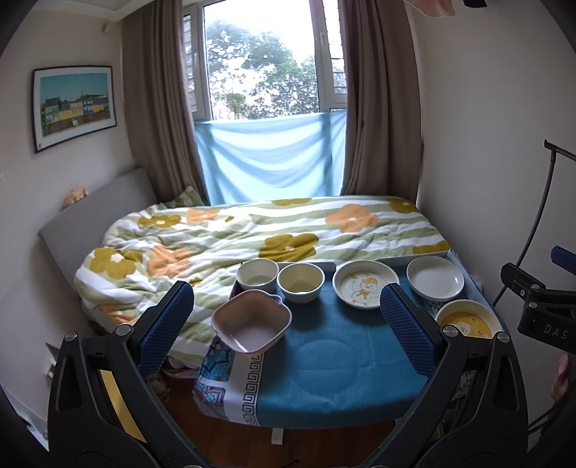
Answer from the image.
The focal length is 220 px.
Question: Find the distance between point column 217, row 119 and the camera. I need it in feet. Digits only.
Answer: 5.8

Question: what is distance of point column 392, row 120 to the camera
I need it in feet. Digits only.
Answer: 4.7

Question: Is point column 371, row 152 nearer the camera than point column 173, row 243, or is it the reverse?
Answer: point column 173, row 243

Question: please estimate depth for point column 238, row 79
I need it in feet. Digits only.
Answer: 5.3

Question: Can you tell how far point column 212, row 208 is from the camera in feet? Digits only.
Answer: 5.4

Question: Camera-to-point column 272, row 158 range in feet? Digits only.
Answer: 5.9

Question: how far away is point column 272, row 158 from point column 392, row 120
I need it in feet. Digits only.
Answer: 3.4

